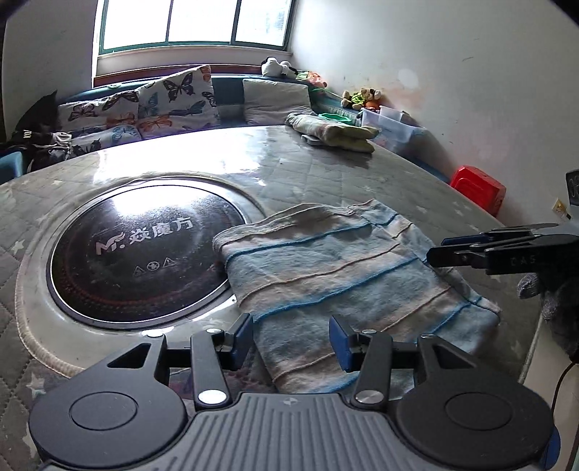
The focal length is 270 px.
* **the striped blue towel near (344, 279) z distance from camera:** 21 centimeters.
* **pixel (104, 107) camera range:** 123 centimeters.
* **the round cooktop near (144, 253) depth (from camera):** 24 centimeters.
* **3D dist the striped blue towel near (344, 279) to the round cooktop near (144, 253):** 19 centimeters.
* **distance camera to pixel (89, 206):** 28 centimeters.
